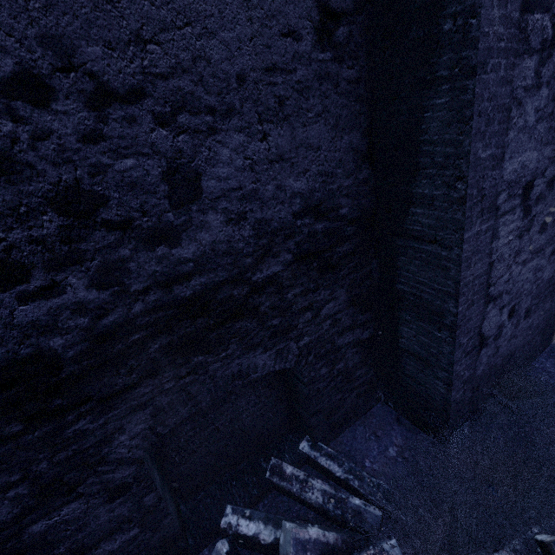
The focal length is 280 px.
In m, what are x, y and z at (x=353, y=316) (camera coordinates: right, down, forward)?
(0.77, 0.40, 2.82)

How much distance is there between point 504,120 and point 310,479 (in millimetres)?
3389

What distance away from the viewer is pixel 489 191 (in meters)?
2.05

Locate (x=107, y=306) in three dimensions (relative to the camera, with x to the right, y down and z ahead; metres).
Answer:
(-0.96, 0.16, 1.56)

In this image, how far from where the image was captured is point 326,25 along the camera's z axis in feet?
6.07

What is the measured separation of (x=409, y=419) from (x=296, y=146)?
10.5ft

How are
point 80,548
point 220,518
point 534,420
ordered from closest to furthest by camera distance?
point 80,548 → point 220,518 → point 534,420

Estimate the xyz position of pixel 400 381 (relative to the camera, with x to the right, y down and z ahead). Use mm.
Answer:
(1394, 1177, 3152)

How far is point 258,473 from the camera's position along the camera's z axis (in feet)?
9.46

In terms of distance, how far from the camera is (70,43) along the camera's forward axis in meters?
1.22

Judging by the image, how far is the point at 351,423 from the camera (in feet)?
10.9

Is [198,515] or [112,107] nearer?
[112,107]

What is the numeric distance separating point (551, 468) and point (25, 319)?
13.0 ft

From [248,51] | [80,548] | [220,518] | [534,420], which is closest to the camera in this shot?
[248,51]

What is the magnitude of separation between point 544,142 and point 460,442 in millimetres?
2852

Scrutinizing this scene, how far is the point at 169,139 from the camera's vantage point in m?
1.52

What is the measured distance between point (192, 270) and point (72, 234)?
0.64 m

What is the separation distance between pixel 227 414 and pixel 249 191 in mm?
2143

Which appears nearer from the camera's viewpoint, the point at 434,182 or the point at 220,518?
the point at 434,182

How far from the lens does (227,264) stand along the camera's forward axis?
74.9 inches

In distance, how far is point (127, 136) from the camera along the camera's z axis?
141 cm

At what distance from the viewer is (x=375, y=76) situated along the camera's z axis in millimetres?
2184

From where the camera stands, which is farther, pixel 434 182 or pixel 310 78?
pixel 434 182
